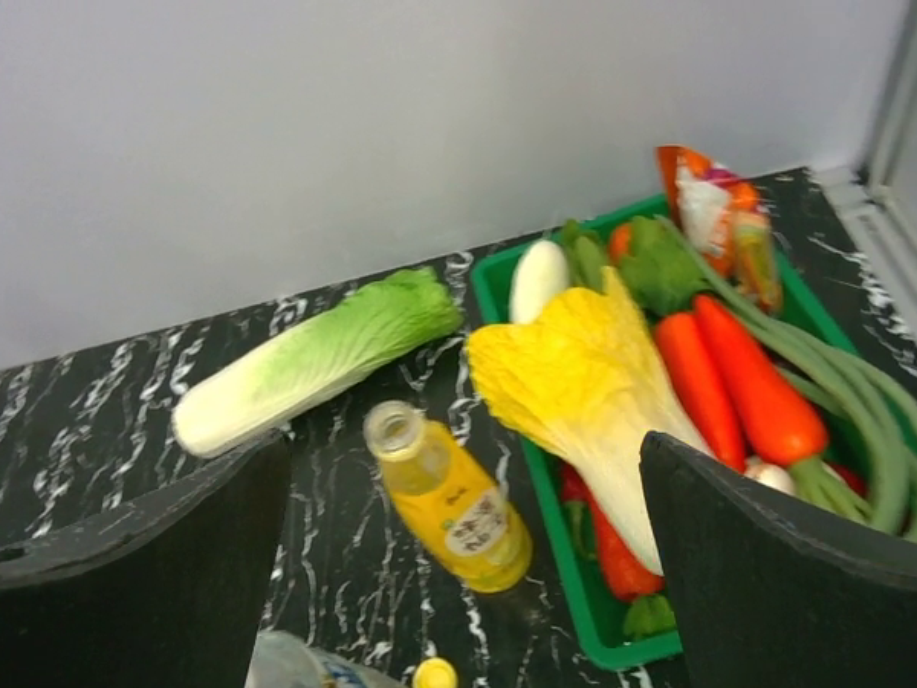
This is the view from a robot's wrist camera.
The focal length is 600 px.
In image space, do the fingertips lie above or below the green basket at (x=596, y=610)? above
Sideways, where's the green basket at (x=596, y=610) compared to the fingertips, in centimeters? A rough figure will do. 8 cm to the right
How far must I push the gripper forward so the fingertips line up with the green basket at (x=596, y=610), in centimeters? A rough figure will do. 5 cm
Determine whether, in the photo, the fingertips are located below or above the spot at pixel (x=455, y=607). above
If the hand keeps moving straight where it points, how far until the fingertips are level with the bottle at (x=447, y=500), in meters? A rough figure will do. 0.08 m
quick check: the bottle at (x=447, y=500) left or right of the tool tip left
